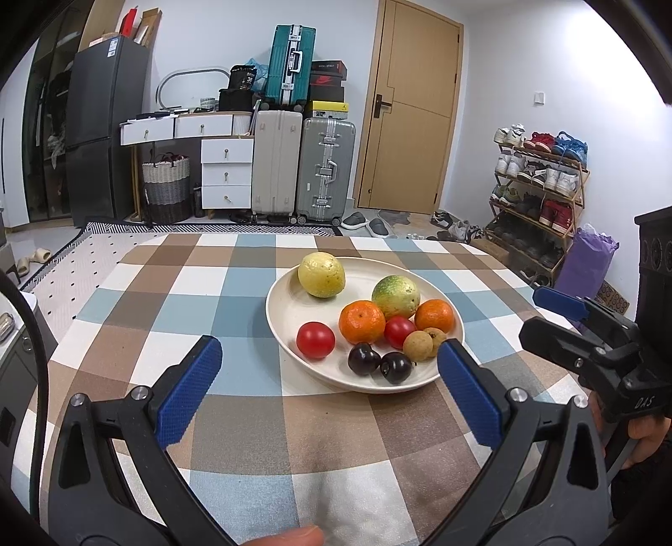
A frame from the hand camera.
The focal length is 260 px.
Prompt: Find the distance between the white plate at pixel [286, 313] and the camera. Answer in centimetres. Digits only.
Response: 25.3

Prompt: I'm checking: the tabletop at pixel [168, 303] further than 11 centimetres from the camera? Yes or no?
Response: Yes.

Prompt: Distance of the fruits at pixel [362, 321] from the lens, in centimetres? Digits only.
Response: 21.6

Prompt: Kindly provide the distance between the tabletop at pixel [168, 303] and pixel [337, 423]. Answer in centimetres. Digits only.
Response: 21.5

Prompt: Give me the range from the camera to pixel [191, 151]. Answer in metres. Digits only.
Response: 1.605

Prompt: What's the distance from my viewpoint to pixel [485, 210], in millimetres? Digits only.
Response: 1820

